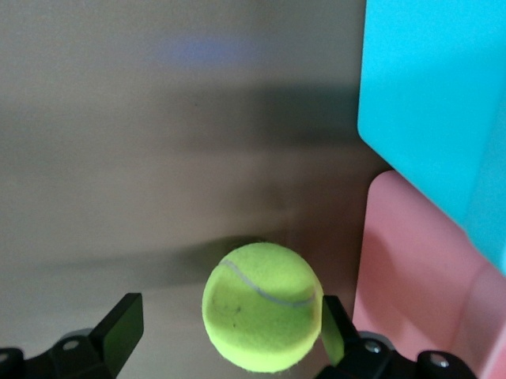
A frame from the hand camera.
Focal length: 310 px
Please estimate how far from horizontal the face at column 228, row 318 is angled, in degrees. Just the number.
52
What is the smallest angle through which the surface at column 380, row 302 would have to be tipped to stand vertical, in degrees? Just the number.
3
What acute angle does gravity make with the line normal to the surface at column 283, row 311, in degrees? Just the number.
40
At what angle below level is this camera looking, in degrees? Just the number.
63
